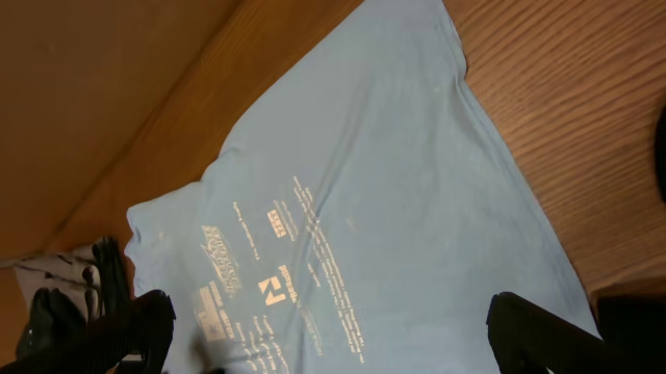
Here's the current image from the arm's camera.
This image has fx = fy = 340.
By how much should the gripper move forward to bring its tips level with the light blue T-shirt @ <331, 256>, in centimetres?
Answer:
about 29.9 cm
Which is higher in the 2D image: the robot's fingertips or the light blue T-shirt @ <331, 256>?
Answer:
the light blue T-shirt @ <331, 256>
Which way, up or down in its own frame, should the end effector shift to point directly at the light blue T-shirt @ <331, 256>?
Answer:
down
